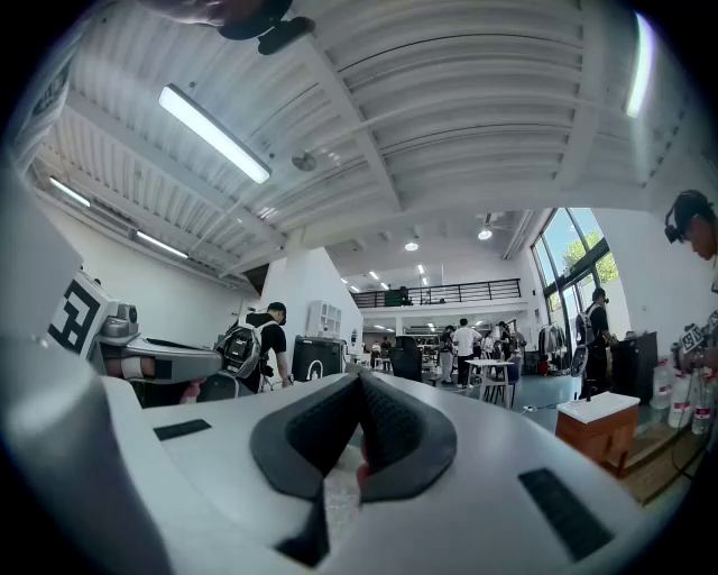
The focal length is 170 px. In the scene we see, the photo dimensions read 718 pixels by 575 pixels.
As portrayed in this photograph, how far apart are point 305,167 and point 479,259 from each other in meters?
7.574

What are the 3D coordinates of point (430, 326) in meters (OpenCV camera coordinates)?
(3.033, 1.686, 6.985)

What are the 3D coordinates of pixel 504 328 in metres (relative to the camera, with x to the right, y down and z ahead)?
(3.841, 1.094, 3.671)

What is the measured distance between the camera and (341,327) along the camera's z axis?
4586 mm

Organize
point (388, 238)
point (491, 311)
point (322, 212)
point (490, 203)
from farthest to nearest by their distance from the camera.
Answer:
point (388, 238) > point (491, 311) > point (322, 212) > point (490, 203)

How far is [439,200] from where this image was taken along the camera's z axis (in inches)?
59.15

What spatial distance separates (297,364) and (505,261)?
8.092 metres

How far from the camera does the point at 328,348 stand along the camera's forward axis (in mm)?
1991

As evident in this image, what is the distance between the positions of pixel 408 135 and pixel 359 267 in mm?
7401

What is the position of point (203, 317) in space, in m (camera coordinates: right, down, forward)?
(-4.035, 0.762, 3.399)

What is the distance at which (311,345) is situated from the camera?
2.012m

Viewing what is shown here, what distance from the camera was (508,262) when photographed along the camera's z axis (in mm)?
5686

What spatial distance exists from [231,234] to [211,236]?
20.33 inches

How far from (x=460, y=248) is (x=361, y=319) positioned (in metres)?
5.169

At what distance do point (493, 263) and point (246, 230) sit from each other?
824.2 centimetres

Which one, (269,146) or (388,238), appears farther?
(388,238)

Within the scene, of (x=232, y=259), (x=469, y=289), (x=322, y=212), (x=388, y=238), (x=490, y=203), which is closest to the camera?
(x=490, y=203)

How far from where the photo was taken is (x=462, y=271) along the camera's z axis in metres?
6.594

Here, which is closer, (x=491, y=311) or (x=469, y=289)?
(x=491, y=311)

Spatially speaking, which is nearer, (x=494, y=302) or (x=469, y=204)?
(x=469, y=204)

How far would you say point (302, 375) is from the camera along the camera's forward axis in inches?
74.50

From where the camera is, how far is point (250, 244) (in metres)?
2.735

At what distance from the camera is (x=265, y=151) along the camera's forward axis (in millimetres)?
1176
